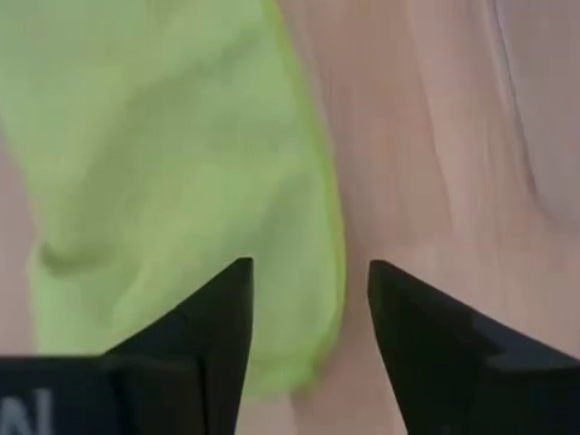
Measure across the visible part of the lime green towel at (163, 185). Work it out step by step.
Actual size: about 14.6 cm
Edge pixels: (35, 216), (325, 146)
Size in pixels = sqrt((325 - 35)^2 + (216 - 146)^2) = 298 px
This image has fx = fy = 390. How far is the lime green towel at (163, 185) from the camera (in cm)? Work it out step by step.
Depth = focal length * actual size / size in pixels = 390 * 14.6 / 298 = 19.1 cm
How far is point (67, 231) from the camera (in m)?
0.188
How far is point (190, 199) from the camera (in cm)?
18.9
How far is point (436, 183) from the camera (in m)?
0.188
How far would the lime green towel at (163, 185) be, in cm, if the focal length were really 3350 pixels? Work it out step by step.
Depth = focal length * actual size / size in pixels = 3350 * 14.6 / 298 = 164.1 cm
